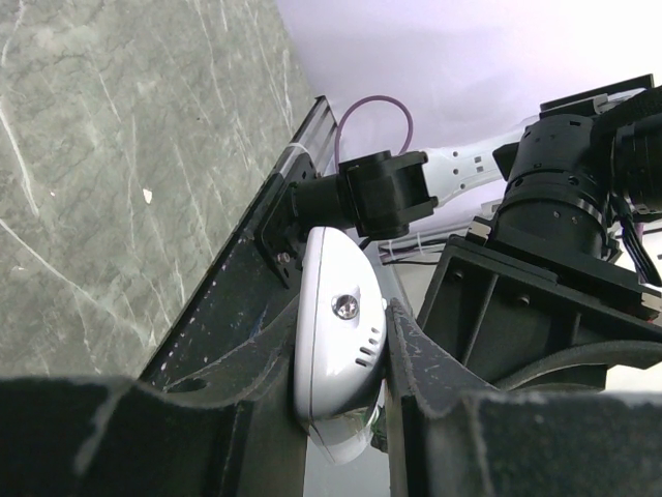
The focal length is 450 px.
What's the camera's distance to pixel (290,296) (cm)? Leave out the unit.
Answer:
46.2
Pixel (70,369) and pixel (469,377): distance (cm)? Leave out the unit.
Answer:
22.2
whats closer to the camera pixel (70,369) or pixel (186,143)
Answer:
pixel (70,369)
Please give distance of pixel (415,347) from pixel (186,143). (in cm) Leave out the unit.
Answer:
31.7
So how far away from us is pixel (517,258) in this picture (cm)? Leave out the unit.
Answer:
19.0
